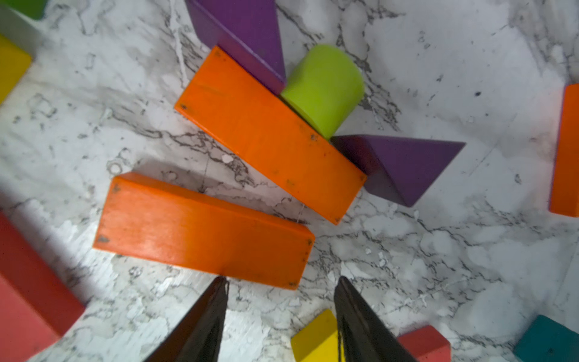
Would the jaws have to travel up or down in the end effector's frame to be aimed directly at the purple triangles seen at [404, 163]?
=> To aim directly at the purple triangles seen at [404, 163], the end effector must shift, in its own frame, up.
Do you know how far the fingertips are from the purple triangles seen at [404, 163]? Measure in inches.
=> The gap between the jaw tips and the purple triangles seen at [404, 163] is about 3.0 in.
